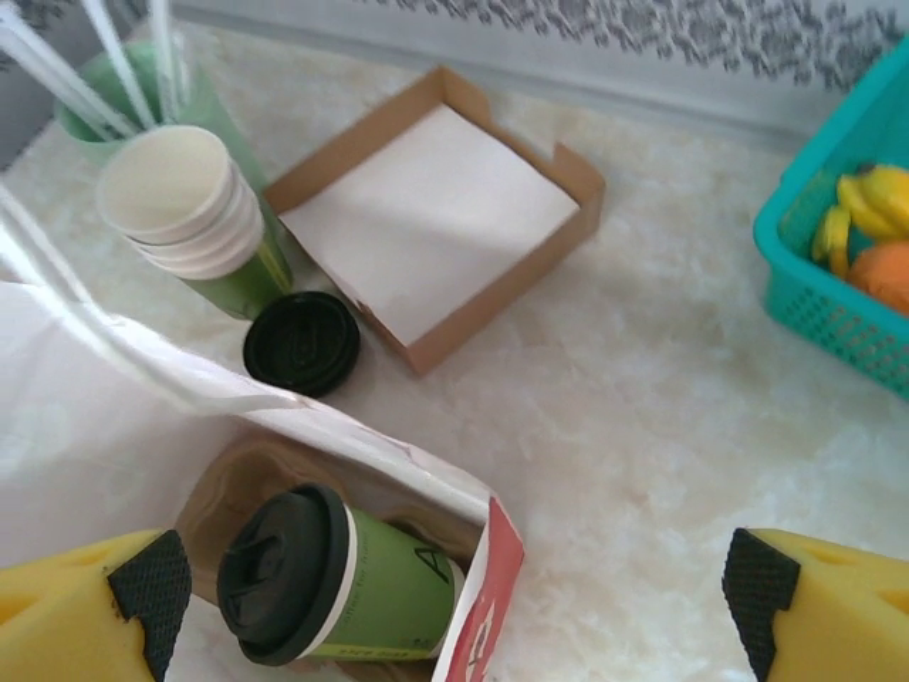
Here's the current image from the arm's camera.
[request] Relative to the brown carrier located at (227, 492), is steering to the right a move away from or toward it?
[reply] away from
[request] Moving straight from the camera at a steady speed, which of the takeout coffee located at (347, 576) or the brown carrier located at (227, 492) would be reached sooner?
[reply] the takeout coffee
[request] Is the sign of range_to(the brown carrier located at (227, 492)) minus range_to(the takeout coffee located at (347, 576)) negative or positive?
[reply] positive
